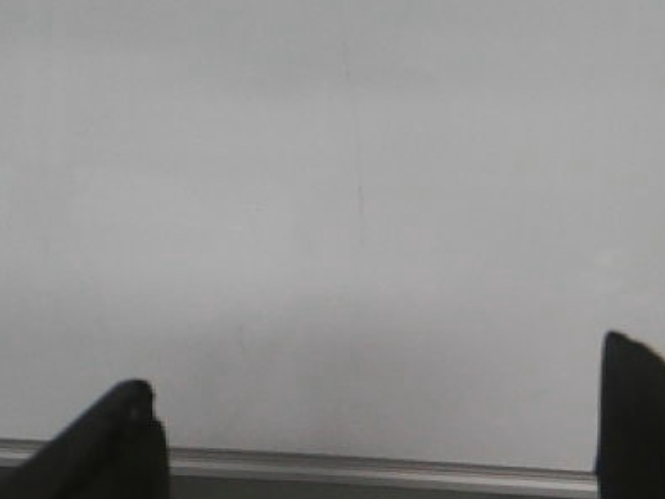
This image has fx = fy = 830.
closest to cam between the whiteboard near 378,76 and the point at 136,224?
The whiteboard near 378,76
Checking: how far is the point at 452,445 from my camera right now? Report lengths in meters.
0.393 m
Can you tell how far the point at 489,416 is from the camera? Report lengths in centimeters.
38.0 cm
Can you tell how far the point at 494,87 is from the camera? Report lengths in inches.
11.2 in
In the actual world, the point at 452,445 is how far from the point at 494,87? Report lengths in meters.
0.185 m
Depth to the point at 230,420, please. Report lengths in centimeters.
39.3 cm
